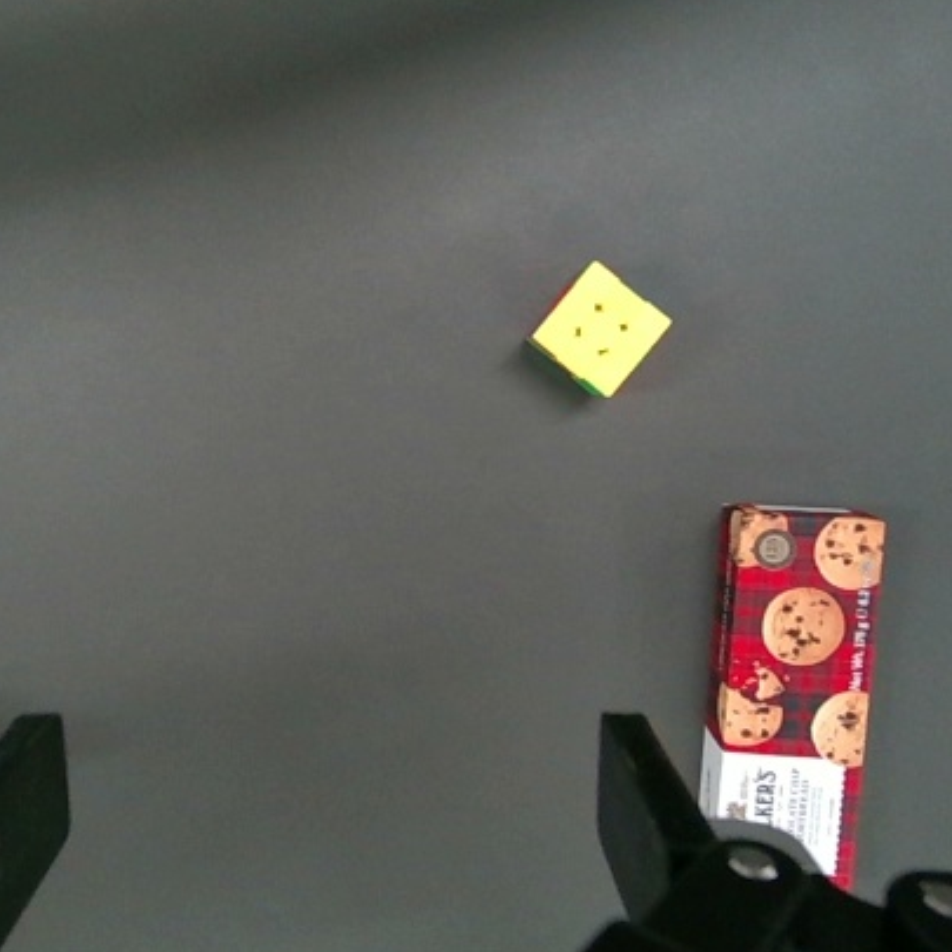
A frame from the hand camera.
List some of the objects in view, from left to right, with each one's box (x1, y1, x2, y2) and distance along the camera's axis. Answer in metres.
yellow cube: [529, 261, 670, 397]; 0.512 m
red cookie box: [700, 505, 886, 891]; 0.535 m

